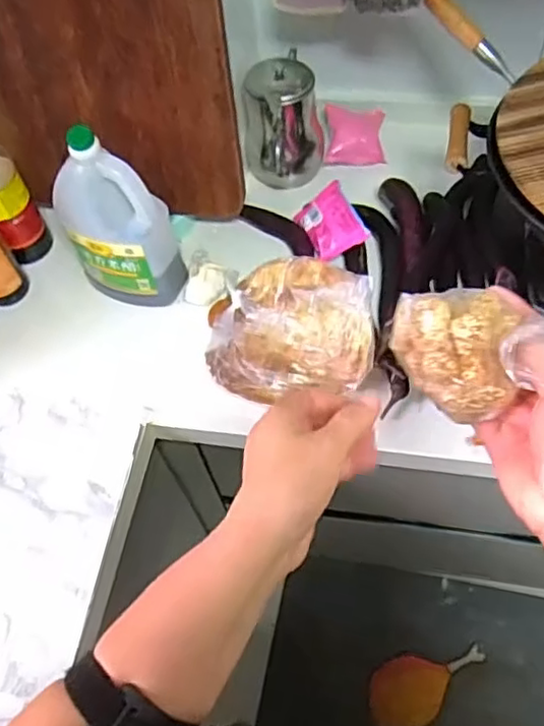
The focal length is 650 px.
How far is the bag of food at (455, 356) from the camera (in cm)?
40.2
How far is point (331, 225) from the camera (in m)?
0.898
